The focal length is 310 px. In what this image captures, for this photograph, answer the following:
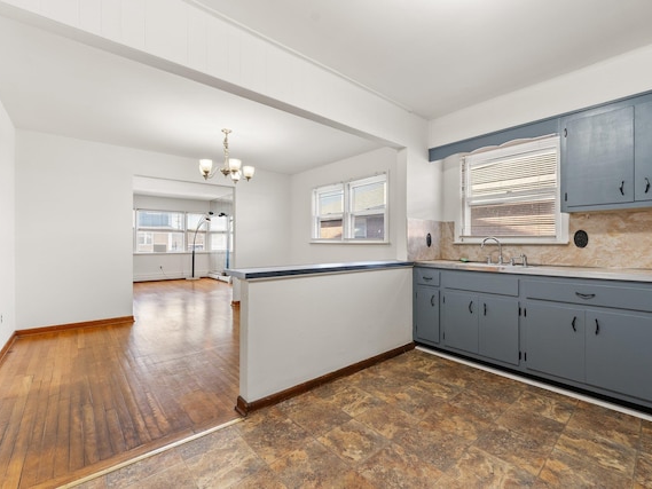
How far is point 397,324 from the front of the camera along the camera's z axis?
3351mm

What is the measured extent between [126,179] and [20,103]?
1528 millimetres

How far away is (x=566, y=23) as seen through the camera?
209cm

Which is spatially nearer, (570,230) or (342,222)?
(570,230)

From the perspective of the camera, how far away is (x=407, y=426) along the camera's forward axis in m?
2.04

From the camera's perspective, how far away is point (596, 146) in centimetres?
256

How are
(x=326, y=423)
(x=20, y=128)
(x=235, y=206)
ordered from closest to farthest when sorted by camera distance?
(x=326, y=423), (x=20, y=128), (x=235, y=206)

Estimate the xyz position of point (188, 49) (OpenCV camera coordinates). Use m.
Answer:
(-0.82, -1.17, 1.87)

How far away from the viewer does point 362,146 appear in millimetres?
4483

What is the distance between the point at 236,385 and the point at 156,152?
393 cm

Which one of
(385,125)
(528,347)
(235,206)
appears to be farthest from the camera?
(235,206)

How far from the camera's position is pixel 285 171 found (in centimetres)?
614

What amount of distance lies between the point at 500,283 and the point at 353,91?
2.24m

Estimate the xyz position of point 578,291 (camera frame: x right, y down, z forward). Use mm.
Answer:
(1967, 365, 2384)

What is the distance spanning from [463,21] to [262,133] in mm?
2598

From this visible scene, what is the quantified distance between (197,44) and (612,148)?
320 centimetres

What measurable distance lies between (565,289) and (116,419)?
3.47 m

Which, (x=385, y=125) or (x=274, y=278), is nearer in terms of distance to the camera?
(x=274, y=278)

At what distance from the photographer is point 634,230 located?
102 inches

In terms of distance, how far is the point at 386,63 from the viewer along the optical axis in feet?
8.51

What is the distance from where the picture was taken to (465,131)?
3.45 metres

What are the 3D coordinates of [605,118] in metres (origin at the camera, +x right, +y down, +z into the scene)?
(2.31, -1.04, 2.52)

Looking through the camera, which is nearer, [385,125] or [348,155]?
[385,125]
